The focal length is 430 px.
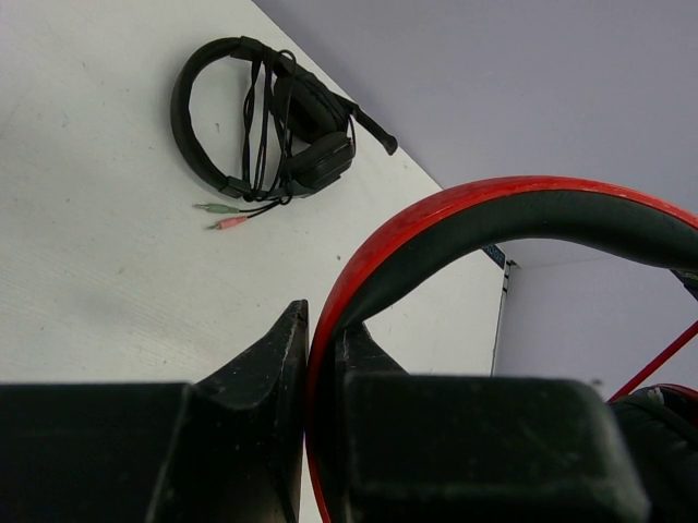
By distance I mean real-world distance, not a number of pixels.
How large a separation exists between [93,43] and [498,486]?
463 millimetres

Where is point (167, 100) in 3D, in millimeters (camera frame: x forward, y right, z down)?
(412, -168, -160)

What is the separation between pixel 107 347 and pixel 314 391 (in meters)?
0.309

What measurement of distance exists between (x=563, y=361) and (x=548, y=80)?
1.566 ft

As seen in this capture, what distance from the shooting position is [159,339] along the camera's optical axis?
15.01 inches

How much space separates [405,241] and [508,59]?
47.4 cm

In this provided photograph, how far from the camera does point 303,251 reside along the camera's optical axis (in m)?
0.502

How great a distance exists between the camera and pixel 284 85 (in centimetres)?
44.7

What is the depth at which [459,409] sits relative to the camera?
0.033 m

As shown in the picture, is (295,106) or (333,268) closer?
(295,106)

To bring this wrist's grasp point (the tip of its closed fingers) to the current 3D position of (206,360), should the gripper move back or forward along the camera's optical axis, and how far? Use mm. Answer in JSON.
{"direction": "forward", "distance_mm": 259}

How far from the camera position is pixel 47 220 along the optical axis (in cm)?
33.5

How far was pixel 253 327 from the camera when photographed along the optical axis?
44.6cm

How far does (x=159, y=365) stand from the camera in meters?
0.379

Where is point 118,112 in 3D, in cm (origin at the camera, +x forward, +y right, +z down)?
(38.0, -19.9, -13.7)

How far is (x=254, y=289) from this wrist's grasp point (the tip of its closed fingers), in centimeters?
31.5

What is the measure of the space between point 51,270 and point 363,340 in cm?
32.6

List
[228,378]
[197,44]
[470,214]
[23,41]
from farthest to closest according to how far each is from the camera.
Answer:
[197,44] > [23,41] > [470,214] > [228,378]

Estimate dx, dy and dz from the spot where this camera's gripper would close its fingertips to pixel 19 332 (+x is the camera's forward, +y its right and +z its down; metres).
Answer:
(0.165, -0.234, 0.033)

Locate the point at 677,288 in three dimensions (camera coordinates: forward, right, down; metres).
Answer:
(0.668, 0.532, 0.036)

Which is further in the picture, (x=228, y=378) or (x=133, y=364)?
(x=133, y=364)

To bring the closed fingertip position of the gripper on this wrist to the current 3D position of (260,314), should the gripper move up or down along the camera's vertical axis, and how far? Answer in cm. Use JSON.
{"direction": "down", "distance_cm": 3.5}

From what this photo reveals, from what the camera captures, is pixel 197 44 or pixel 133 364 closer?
pixel 133 364

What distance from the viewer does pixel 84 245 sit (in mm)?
350

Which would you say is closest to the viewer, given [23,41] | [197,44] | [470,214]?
[470,214]

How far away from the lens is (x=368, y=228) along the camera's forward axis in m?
0.580

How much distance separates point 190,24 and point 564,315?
73.8 centimetres
